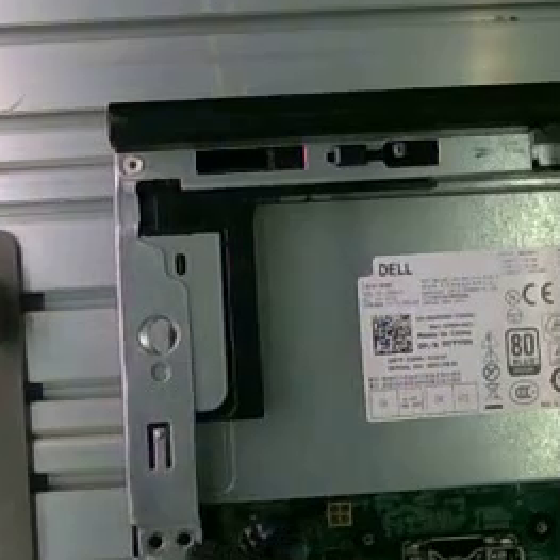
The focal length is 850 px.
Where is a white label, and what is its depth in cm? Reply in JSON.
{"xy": [516, 328], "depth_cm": 21.8}
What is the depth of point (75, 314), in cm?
37.2
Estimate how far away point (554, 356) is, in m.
0.218
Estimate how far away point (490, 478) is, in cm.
21.7
